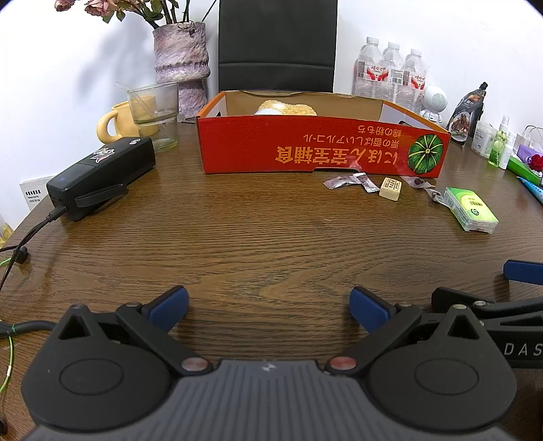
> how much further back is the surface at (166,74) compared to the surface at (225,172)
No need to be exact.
Approx. 16 cm
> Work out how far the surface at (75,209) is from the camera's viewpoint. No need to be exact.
Approx. 21 cm
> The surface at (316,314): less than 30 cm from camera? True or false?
True
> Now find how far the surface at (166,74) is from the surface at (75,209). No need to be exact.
Approx. 41 cm
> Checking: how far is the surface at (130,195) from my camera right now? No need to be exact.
Approx. 26 cm
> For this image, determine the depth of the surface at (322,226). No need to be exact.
Approx. 22 cm
